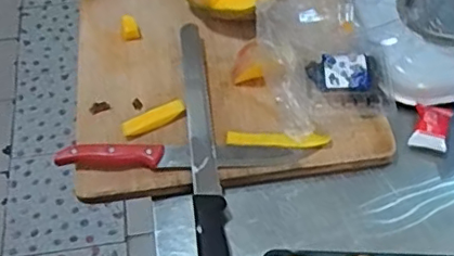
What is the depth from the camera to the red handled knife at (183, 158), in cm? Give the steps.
Edge pixels: (54, 157), (305, 157)
Real size across the view ≈ 27.7 cm
Apparent size = 305 - 54 = 251 px
Focal length ≈ 610 px
Depth = focal length · real size / apparent size = 610 · 27.7 / 251 = 67.3 cm
